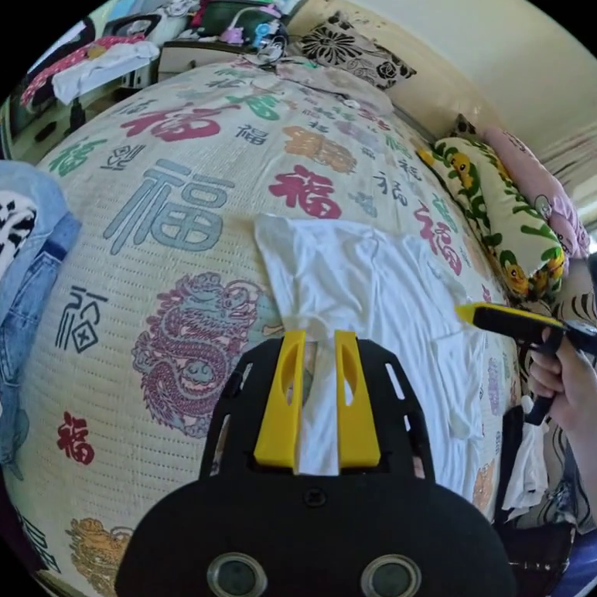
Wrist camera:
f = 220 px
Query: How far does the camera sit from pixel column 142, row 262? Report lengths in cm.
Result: 20.1 cm
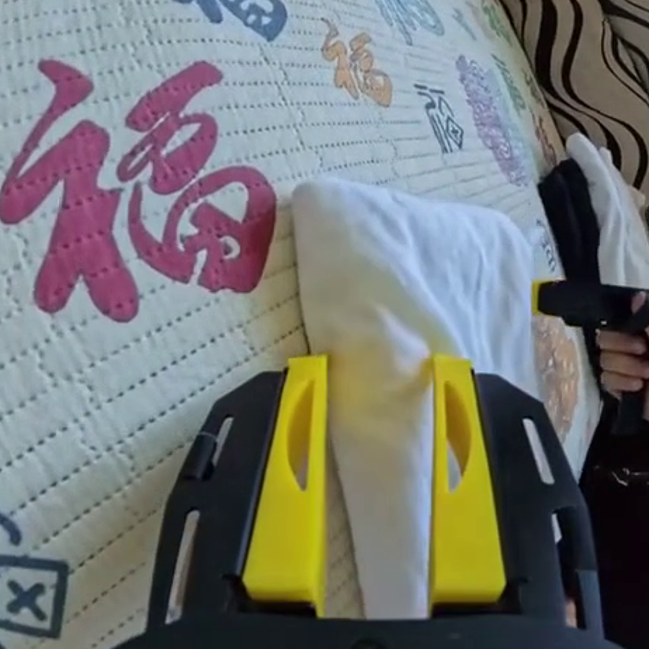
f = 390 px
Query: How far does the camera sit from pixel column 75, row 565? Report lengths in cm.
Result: 9.6 cm
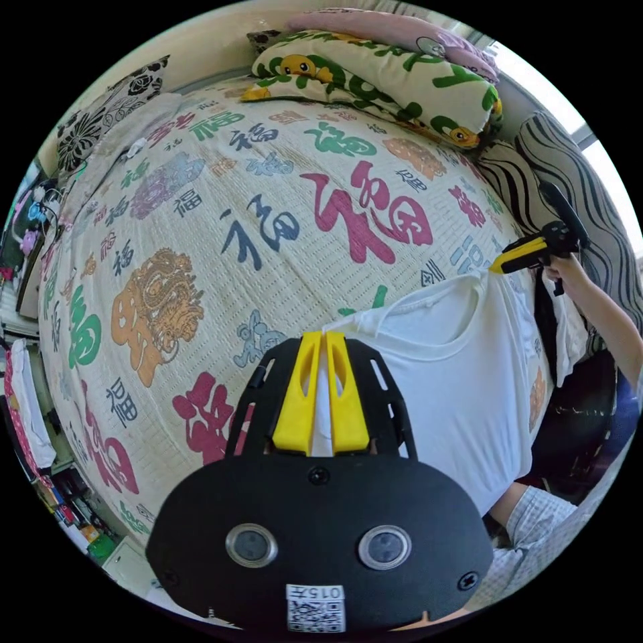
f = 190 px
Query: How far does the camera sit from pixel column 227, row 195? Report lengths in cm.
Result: 22.9 cm
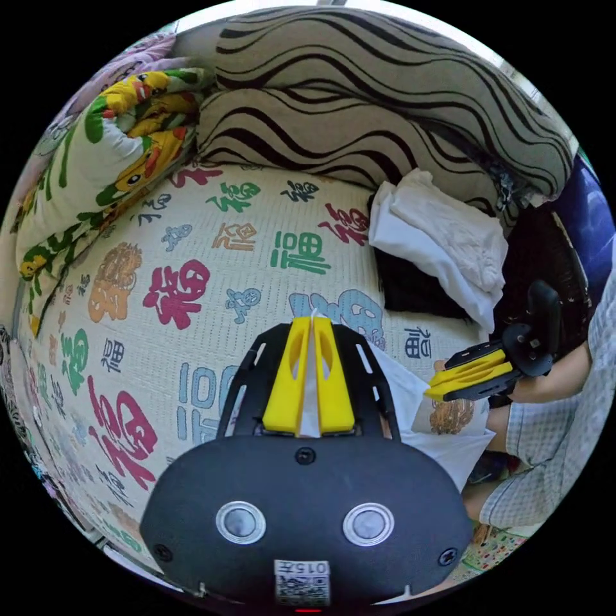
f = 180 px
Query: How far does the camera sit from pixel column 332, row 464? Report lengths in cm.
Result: 4.3 cm
